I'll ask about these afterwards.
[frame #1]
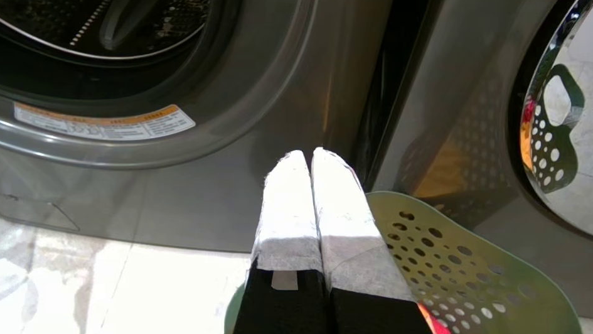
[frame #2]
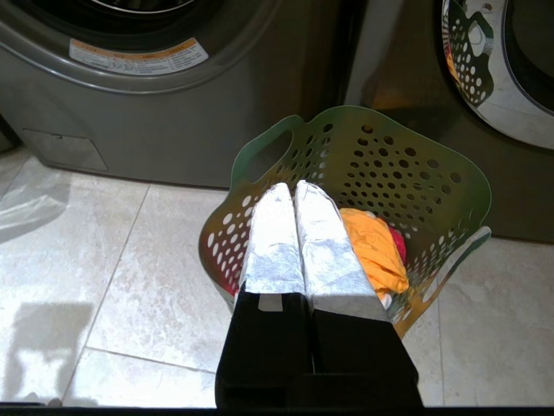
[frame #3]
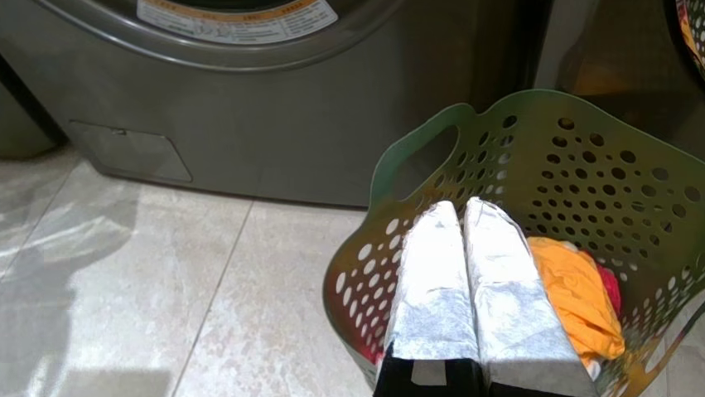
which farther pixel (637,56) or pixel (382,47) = pixel (382,47)
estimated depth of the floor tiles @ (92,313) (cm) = 85
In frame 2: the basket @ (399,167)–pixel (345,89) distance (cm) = 16
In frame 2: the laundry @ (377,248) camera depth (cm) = 68
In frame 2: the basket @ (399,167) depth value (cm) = 66
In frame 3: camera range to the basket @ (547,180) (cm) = 69
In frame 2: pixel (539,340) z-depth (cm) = 75
